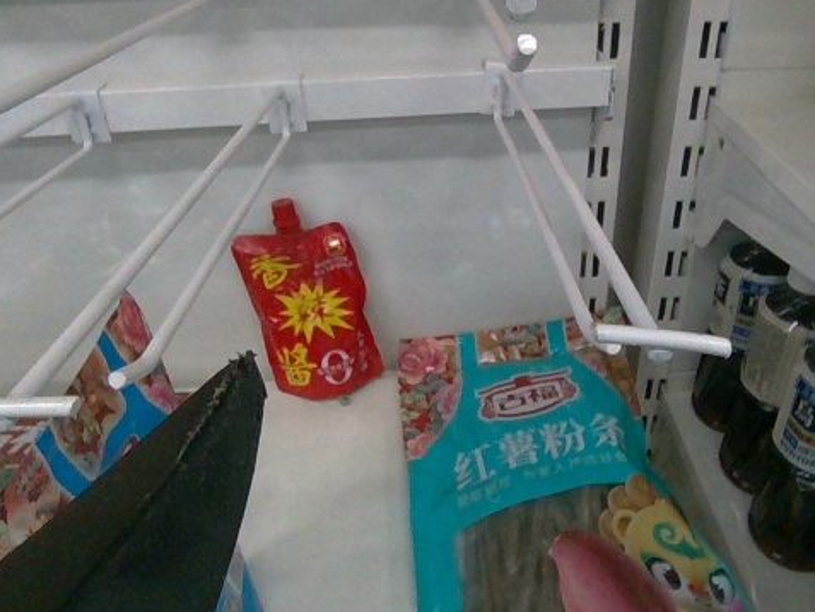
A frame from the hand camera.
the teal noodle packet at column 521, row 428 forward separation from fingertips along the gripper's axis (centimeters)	28.1
